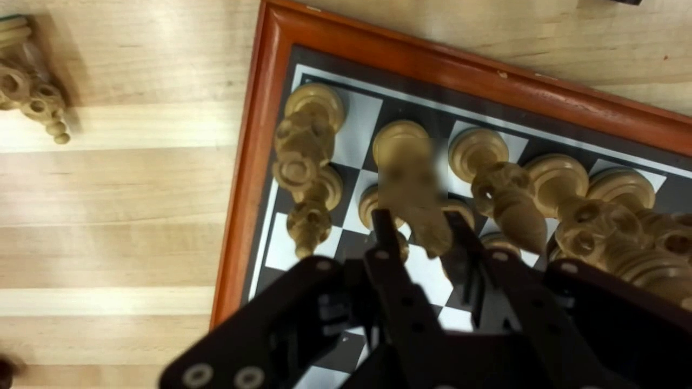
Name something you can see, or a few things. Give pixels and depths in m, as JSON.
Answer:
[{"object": "board", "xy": [254, 162], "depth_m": 0.218}]

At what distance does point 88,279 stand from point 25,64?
0.489 feet

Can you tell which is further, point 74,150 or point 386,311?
point 74,150

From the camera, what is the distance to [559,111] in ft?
0.651

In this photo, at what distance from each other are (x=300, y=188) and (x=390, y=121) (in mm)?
82

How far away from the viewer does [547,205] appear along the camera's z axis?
19.7 cm

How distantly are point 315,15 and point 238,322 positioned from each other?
14.9 centimetres

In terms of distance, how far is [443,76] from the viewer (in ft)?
0.637

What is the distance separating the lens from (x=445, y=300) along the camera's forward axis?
0.829 feet

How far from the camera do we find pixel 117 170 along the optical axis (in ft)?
0.792

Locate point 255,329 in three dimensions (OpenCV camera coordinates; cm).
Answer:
(-2.1, 3.1, 9.2)

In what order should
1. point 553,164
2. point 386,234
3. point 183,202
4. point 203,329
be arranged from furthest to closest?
point 203,329 → point 183,202 → point 553,164 → point 386,234

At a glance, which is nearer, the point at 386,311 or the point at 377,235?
the point at 386,311

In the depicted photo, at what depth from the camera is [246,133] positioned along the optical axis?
212 millimetres

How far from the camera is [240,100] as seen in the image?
8.62 inches

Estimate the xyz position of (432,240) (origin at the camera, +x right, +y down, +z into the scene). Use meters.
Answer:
(0.031, 0.016, 0.142)

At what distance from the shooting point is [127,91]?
0.721 feet

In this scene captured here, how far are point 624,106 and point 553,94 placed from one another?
0.037 metres
